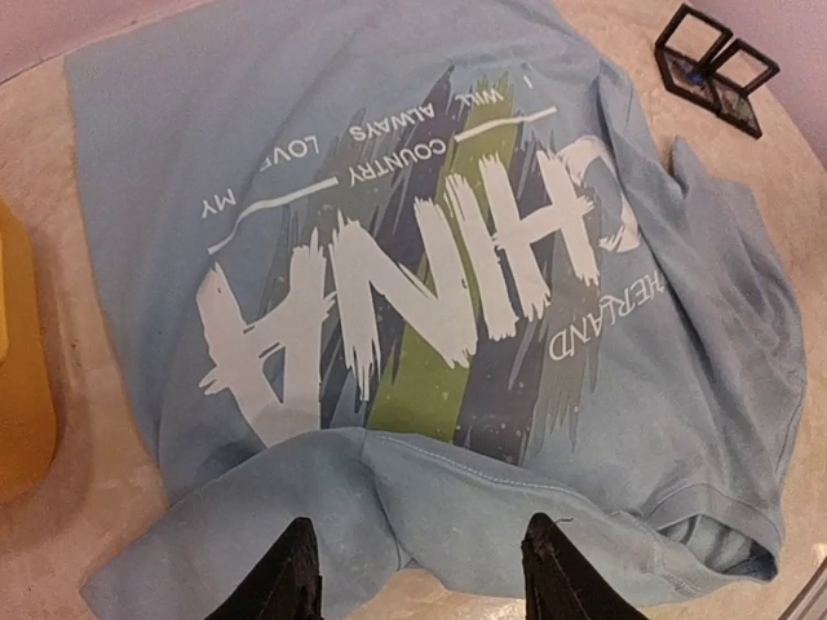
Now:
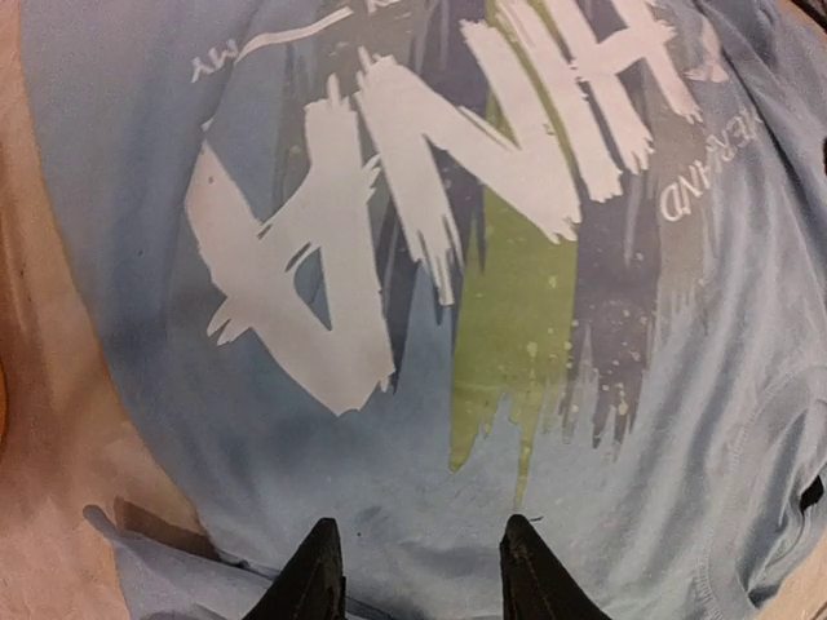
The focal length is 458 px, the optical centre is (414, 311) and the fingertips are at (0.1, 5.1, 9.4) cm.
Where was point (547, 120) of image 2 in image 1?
[464, 277]
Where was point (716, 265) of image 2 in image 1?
[593, 398]
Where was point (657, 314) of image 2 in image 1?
[531, 430]
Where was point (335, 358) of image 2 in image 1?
[281, 422]
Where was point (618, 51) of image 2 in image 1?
[537, 224]
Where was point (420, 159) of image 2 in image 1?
[364, 298]
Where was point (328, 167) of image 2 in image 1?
[301, 294]
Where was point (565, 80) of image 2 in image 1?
[485, 248]
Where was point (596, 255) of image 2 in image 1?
[484, 380]
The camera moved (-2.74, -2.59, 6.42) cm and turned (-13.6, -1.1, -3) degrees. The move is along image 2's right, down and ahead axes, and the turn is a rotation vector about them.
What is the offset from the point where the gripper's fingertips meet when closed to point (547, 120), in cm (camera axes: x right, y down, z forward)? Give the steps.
In image 1: (464, 277)
Lens distortion: too large to triangulate
Depth: about 17.8 cm
Right of the camera: about 5.7 cm
Down from the camera: about -8.1 cm
Offset = (right, down, depth) - fingertips = (5.7, -8.1, 17.8) - (0.1, 5.1, 9.4) = (5.6, -13.2, 8.4) cm
Between the fingers? no
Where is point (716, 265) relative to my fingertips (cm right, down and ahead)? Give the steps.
In image 1: (593, 398)
Lens distortion: too large to triangulate
Depth: about 18.4 cm
Right of the camera: about 14.4 cm
Down from the camera: about -2.2 cm
Offset = (right, down, depth) - fingertips = (14.4, -2.2, 18.4) - (0.1, 5.1, 9.4) = (14.3, -7.3, 9.0) cm
Between the fingers? no
